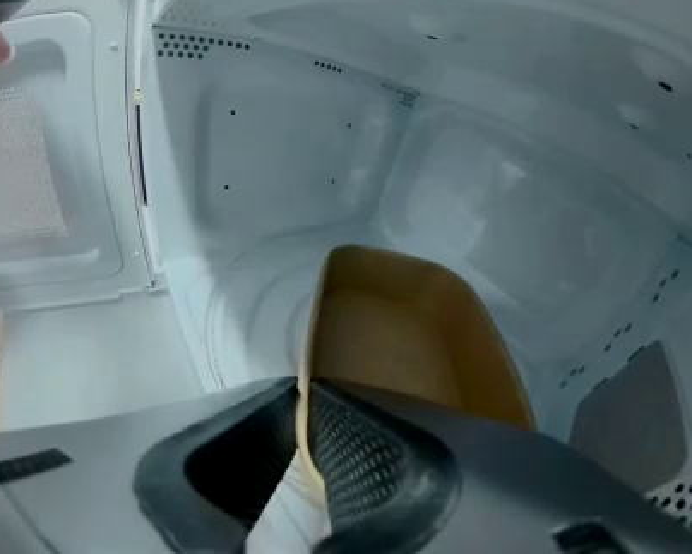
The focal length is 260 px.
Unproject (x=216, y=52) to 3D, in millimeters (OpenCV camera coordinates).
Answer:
(-74, -134, 109)

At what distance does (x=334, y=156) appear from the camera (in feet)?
0.830

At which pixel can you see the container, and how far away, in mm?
(422, 340), 194 mm

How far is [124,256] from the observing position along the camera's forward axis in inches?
6.46

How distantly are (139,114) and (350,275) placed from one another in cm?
17.9

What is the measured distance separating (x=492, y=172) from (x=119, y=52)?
0.336 metres

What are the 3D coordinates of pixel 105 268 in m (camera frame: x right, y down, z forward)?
(-0.196, -0.002, 0.160)

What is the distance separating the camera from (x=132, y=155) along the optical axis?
12.2cm

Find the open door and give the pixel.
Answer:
(21,194)

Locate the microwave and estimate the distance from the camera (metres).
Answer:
(501, 57), 0.125 metres

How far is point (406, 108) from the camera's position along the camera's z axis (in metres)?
0.255

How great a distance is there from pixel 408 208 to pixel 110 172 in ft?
1.007

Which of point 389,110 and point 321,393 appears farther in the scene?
point 389,110

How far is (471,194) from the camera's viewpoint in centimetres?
27.4

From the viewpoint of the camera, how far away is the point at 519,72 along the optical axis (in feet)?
0.449

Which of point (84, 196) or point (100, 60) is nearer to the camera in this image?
point (100, 60)

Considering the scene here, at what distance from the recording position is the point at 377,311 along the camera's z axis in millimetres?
198

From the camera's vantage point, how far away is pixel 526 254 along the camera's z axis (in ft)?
0.857

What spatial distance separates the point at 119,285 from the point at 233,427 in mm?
198

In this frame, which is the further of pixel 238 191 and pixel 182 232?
pixel 238 191
